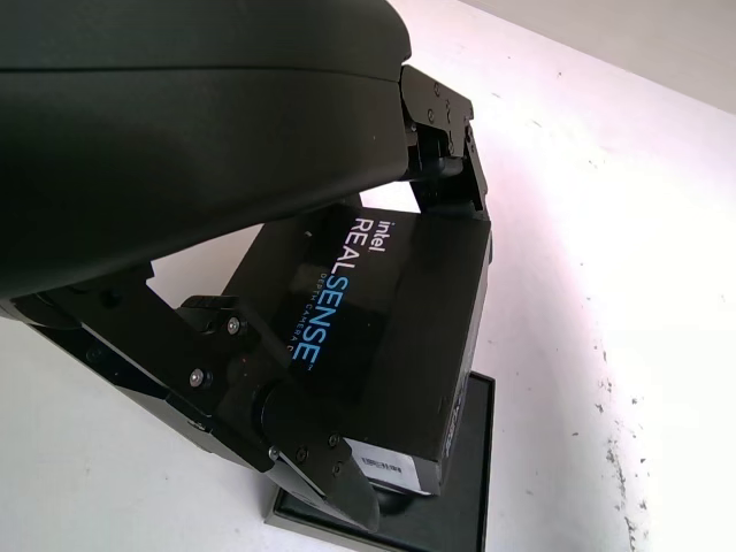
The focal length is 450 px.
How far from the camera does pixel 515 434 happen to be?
27.2 cm

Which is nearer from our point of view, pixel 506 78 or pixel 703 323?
pixel 703 323

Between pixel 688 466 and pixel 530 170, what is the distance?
268 millimetres

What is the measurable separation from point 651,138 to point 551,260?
0.278 metres

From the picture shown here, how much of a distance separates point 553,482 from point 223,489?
18.5 cm

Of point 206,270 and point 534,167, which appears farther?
point 534,167

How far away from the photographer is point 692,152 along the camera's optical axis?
1.739 ft

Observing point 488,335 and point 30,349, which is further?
point 488,335

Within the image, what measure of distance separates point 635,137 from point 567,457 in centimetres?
40.6

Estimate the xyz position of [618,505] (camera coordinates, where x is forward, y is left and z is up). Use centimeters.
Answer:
(26.4, -14.8, -13.8)

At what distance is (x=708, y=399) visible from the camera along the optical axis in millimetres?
328

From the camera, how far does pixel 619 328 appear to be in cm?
34.6

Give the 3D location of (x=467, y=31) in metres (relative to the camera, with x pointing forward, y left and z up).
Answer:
(0.544, -0.122, 0.292)

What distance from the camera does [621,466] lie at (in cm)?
27.9

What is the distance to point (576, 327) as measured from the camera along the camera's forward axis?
33.5 cm

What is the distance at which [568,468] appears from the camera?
26.8cm

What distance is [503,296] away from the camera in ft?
1.094
